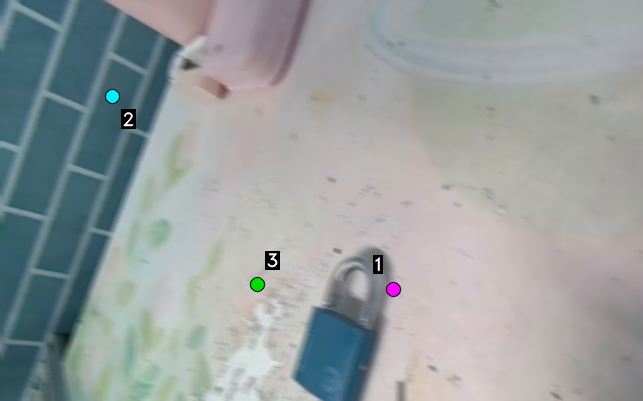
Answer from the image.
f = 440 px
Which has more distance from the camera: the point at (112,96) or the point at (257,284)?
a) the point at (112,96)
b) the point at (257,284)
a
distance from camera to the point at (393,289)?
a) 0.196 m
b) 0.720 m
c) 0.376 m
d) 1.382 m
a
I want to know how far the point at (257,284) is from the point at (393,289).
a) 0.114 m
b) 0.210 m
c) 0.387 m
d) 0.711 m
a
